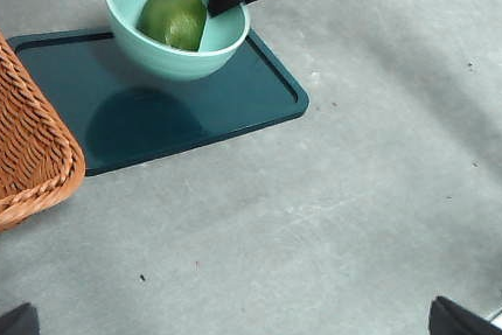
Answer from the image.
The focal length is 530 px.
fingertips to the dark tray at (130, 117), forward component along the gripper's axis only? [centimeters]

35.2 centimeters more.

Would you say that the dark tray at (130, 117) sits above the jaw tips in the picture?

Yes.

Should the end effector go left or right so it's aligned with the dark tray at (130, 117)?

It's left for the dark tray at (130, 117).

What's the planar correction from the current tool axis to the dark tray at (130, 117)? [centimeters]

Move the gripper 9.4 centimeters to the left and 3.4 centimeters down.

